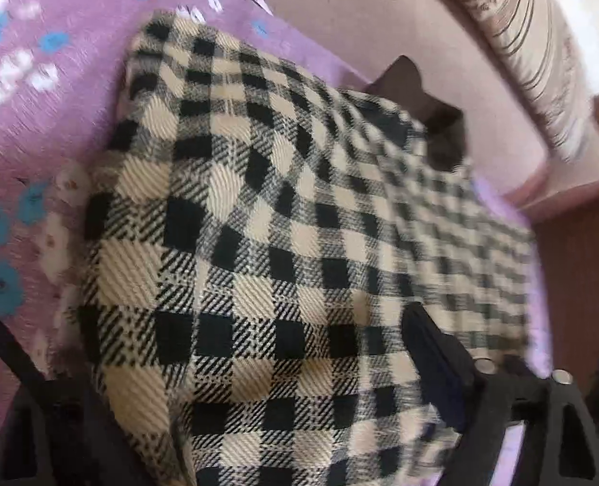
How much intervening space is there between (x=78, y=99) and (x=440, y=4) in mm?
422

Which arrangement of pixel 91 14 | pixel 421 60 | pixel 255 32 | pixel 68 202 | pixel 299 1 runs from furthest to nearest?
pixel 421 60 > pixel 299 1 > pixel 255 32 > pixel 91 14 > pixel 68 202

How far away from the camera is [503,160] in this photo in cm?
48.8

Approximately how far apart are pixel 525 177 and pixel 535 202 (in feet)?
0.41

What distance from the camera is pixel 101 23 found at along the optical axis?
0.13 meters

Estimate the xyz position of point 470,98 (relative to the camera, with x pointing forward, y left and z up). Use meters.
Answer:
(0.381, -0.279, 0.230)

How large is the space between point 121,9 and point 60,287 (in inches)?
8.33

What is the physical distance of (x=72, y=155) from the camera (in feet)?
0.36

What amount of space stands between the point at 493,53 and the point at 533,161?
0.30 metres

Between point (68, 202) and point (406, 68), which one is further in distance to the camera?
point (406, 68)

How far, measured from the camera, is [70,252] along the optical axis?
9.8 cm

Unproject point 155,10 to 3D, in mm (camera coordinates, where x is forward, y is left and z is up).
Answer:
(165, 119, 188)

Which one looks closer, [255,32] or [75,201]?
[75,201]

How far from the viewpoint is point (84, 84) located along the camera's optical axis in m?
0.12

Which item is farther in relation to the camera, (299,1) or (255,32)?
(299,1)

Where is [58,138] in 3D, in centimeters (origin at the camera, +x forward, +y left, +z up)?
(10.5, 12.1, 5.0)

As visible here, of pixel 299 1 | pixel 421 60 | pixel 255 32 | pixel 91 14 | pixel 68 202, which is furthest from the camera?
pixel 421 60

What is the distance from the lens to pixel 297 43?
0.28 meters

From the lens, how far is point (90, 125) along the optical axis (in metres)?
0.12

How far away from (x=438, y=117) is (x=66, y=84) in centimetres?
35.2

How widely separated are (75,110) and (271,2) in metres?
0.29

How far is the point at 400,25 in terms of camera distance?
0.30 m

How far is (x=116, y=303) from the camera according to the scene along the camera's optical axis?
0.07 metres
